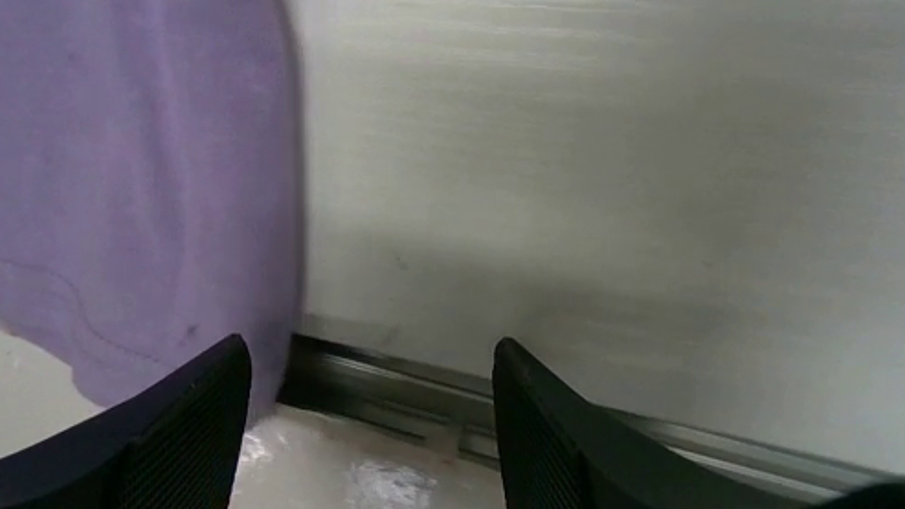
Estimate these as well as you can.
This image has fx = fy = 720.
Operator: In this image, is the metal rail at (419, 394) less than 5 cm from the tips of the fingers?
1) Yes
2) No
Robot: 1
